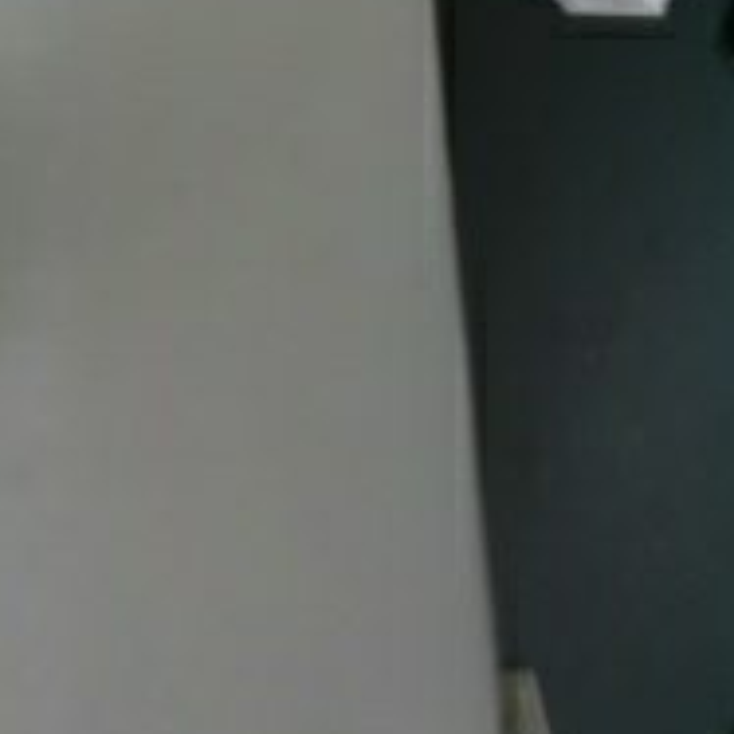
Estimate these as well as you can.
How far apart, point to point, are the surface at (551, 107) and the surface at (567, 571)? Tell me briefly. Answer: Estimated: 0.092 m.
What's the range from the camera to the surface at (732, 465)? Answer in a sentence. Answer: The surface at (732, 465) sits about 0.218 m away.
is the camera less than 0.4 m away from the surface at (551, 107)
True or false? Answer: True.
What distance is the surface at (626, 261) from the camera at? Tell me briefly. Answer: About 0.204 m from the camera.
How far from the camera would you say the surface at (567, 571) is? Tell me briefly. Answer: Close to 0.221 m.
What's the camera depth reading for the surface at (547, 445)? Tell me briefly. Answer: Looks like 0.213 m.
Calculate the distance from the surface at (724, 60) to the surface at (547, 445). Answer in a sentence. Answer: That's roughly 0.087 m.
